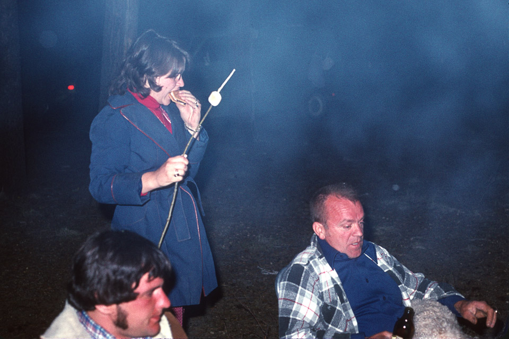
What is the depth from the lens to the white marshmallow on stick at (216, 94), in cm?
257.0
